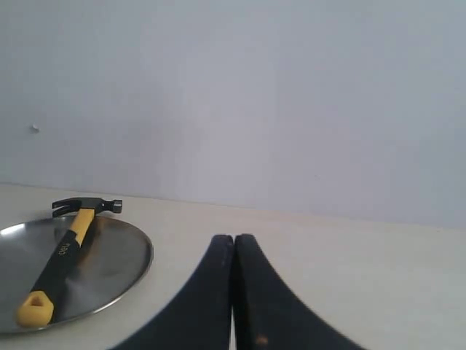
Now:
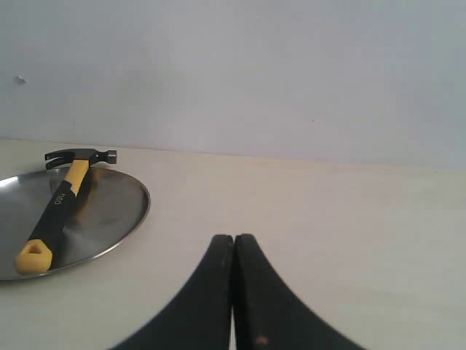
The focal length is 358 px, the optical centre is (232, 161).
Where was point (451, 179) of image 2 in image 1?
[455, 238]
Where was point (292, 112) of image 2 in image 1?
[295, 166]
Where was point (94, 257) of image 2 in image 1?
[95, 311]
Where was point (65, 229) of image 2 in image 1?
[68, 280]
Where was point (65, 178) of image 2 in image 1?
[71, 227]
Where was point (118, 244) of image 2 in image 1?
[119, 298]
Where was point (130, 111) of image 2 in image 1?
[138, 161]
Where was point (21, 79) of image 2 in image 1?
[35, 128]
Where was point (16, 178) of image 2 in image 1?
[22, 225]
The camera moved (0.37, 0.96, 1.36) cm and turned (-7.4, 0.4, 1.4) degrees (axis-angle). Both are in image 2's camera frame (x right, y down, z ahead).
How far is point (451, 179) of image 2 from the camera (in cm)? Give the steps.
Match in image 1: (455, 238)
Lens distortion: small
Corrected for the turn = (455, 238) rotated by (7.4, -0.4, -1.4) degrees = (449, 185)
Shift in y = 185 − 179 = 6 px, too small to triangulate
Depth by eye ≈ 63.3 cm
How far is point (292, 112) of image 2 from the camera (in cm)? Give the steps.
Match in image 1: (295, 166)
Lens distortion: small
Corrected for the turn = (295, 166) rotated by (7.4, -0.4, -1.4) degrees = (292, 118)
Shift in y = 118 − 112 = 6 px, too small to triangulate
Depth by eye ≈ 64.4 cm
